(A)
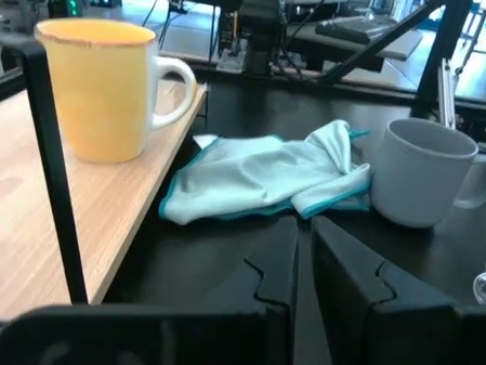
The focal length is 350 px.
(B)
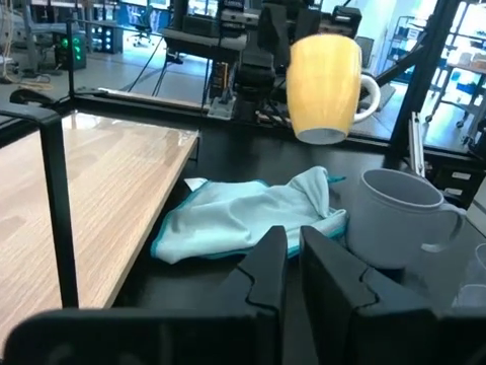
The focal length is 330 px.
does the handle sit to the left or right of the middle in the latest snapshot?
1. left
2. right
2

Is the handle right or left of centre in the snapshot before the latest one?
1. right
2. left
2

